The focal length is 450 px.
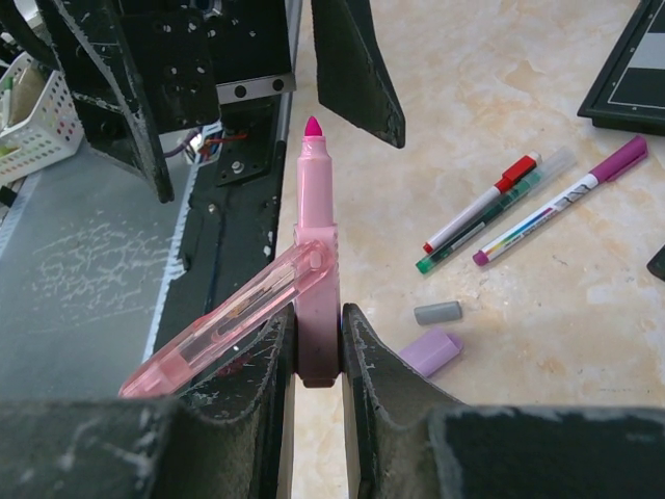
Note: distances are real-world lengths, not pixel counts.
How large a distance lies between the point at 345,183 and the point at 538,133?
0.560ft

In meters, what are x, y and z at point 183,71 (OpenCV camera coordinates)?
(-0.066, -0.079, 0.200)

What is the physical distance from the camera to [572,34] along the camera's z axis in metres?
0.398

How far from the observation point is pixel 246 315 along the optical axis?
0.413 feet

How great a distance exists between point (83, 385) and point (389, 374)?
44.1cm

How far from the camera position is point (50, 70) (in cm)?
69.8

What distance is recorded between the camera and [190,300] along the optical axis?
427 millimetres

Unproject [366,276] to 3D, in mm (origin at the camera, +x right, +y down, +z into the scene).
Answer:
(27, 21, 363)

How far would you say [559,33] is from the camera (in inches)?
15.92

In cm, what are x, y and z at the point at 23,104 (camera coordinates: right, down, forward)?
(-55.8, -26.1, 80.7)

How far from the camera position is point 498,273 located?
1.030 feet

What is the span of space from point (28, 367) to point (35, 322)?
59 millimetres

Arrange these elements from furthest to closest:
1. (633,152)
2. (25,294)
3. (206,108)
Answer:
1. (25,294)
2. (633,152)
3. (206,108)

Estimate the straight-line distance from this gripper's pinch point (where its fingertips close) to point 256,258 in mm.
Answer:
285

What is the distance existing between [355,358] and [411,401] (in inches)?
0.98

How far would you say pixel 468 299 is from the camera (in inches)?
12.38

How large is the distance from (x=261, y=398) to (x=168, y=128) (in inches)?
6.60

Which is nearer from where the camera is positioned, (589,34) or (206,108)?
(206,108)

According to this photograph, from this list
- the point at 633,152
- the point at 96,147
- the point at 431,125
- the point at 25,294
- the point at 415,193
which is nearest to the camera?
the point at 96,147

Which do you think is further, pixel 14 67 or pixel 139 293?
pixel 14 67

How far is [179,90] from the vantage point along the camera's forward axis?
0.202 meters

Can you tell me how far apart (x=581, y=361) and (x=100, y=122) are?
0.929 feet

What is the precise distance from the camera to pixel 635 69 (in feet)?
1.067

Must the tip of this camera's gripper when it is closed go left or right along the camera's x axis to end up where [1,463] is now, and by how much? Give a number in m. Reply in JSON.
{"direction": "left", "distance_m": 0.020}

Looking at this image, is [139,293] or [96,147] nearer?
[96,147]

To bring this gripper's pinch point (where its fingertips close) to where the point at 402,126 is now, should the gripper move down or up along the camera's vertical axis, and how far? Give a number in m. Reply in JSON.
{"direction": "up", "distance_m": 0.068}

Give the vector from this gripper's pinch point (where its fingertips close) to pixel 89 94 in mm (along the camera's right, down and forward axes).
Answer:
(-95, -84, 32)
